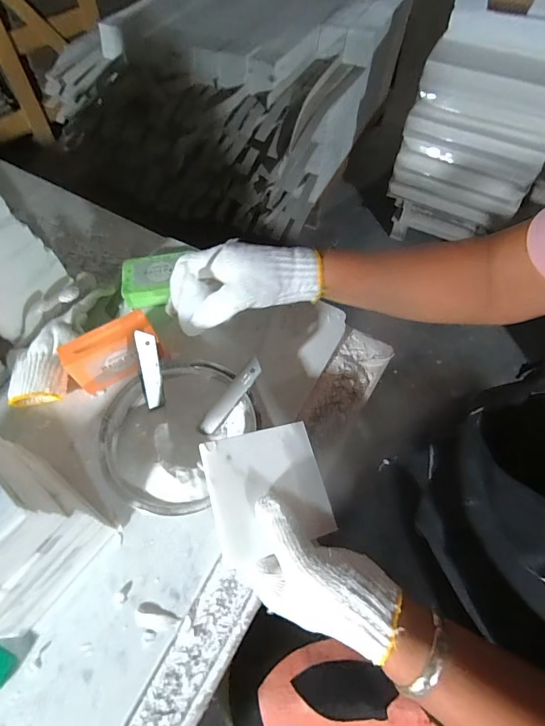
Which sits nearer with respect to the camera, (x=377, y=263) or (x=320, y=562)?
(x=320, y=562)

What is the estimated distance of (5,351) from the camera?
42.5 cm

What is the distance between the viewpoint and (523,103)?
1.09 meters

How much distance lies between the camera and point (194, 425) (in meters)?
0.39

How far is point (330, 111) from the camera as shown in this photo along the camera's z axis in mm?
1289

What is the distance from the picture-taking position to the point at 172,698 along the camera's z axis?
303 mm

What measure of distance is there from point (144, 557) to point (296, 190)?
139.9 centimetres

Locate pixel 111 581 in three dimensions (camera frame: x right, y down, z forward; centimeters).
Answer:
(-14.0, 18.9, 33.2)

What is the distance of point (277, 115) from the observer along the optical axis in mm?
1376

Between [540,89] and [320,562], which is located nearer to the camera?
[320,562]

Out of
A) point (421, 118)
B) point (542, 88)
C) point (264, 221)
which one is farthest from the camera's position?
point (264, 221)

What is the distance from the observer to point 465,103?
1.19m

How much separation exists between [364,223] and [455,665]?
6.026 feet

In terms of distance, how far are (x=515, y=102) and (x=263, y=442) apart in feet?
4.32

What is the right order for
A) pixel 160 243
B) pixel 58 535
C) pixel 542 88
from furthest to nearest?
1. pixel 542 88
2. pixel 160 243
3. pixel 58 535

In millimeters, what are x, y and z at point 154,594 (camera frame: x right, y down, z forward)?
(-101, 199, 328)

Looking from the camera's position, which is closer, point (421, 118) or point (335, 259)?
point (335, 259)

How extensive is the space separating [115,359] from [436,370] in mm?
1127

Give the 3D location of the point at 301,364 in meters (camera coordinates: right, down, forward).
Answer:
(0.034, 0.001, 0.441)

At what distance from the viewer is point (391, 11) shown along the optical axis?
1356 mm

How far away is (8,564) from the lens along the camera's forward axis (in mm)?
253

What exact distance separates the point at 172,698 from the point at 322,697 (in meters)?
0.15

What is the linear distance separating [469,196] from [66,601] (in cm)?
159.0
